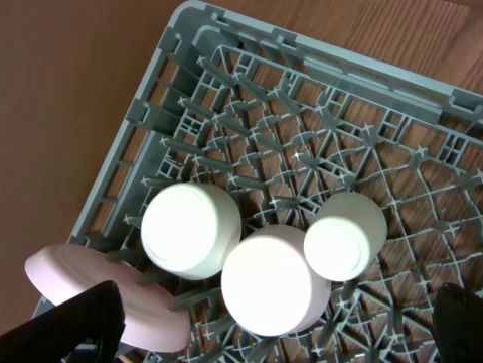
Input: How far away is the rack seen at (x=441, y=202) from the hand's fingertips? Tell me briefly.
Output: Approximately 324 mm.
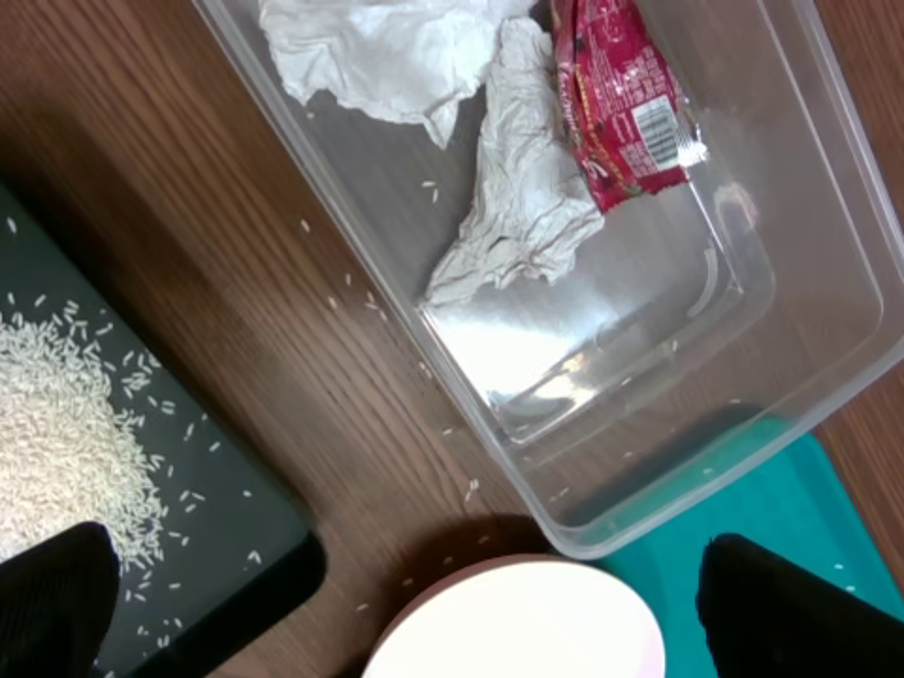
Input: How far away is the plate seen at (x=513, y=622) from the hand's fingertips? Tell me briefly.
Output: Approximately 309 mm.
